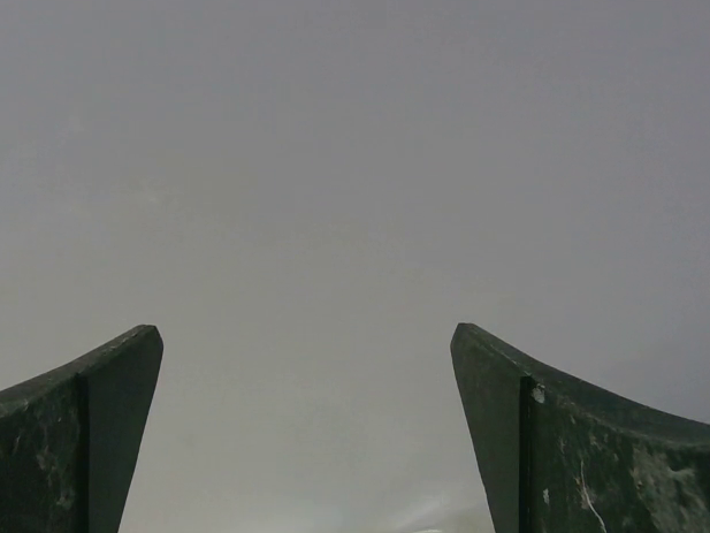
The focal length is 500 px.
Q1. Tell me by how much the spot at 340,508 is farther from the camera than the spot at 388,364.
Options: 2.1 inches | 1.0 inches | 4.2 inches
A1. 2.1 inches

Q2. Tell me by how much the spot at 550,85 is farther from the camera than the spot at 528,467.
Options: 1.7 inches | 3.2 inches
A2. 3.2 inches

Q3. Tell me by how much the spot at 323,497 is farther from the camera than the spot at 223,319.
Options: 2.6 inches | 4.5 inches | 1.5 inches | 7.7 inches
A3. 2.6 inches

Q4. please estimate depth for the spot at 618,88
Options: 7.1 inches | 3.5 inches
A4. 7.1 inches

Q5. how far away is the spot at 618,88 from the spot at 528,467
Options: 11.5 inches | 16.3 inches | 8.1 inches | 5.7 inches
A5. 5.7 inches

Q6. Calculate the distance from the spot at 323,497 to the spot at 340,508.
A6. 0.5 inches.

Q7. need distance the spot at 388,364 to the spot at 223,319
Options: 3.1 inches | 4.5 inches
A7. 3.1 inches

